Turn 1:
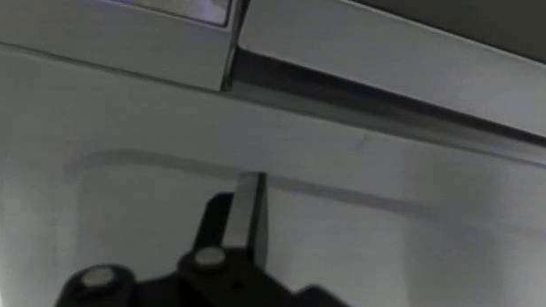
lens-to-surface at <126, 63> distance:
17.0cm.
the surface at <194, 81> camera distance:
17.4cm.
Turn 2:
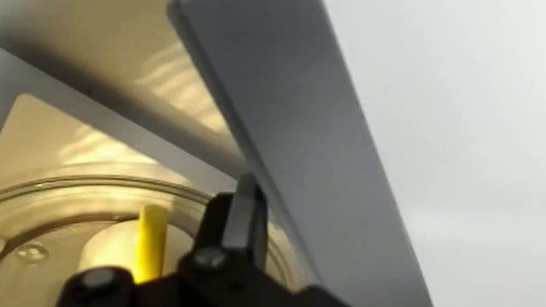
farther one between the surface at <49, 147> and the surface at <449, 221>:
The surface at <449, 221>.
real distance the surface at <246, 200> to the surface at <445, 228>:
41.4cm.
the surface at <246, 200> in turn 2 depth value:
13.9cm.
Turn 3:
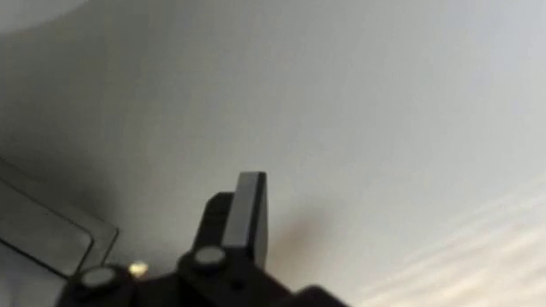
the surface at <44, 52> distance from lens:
24.6cm.
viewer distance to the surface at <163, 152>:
26.5cm.
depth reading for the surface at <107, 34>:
24.0cm.
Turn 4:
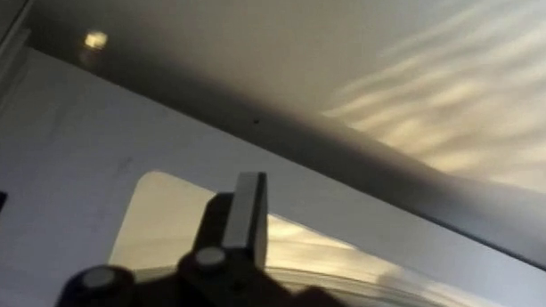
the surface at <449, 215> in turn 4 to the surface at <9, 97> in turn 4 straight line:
19.9cm.
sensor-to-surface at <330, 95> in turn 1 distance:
18.5cm.
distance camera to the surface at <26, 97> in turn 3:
25.7cm.
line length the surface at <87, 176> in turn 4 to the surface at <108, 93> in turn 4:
3.4cm.
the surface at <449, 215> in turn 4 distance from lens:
29.3cm.
